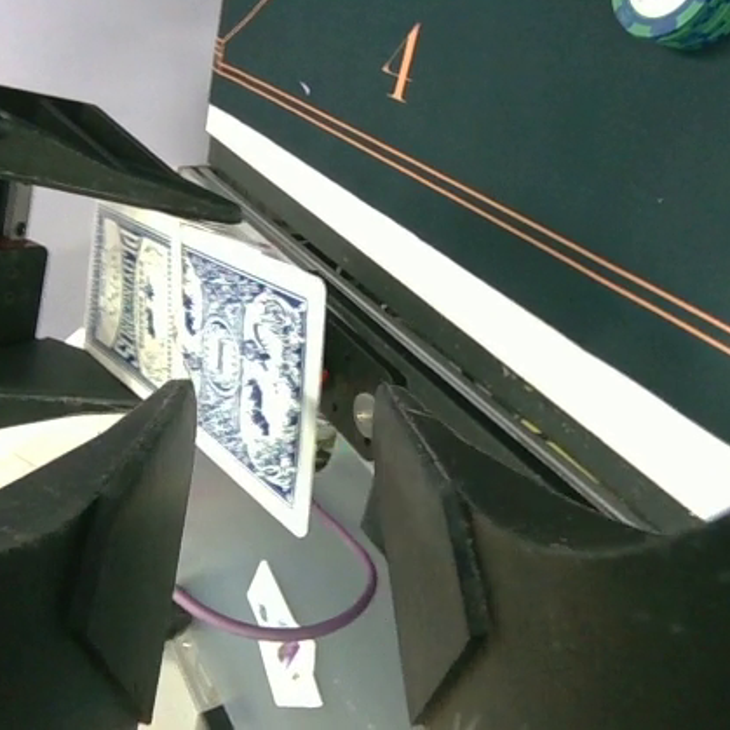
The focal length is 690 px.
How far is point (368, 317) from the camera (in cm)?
47.2
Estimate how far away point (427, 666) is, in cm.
9.4
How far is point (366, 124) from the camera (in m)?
0.439
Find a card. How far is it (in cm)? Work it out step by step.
Position in the image: (136, 267)
Opposite edges: (130, 387), (134, 209)
Size in the image = √((134 - 130)² + (387 - 209)²) = 178 px
Physical size ≈ 6.0 cm
Distance = focal length × physical size / size in the image = 690 × 6.0 / 178 = 23.3 cm
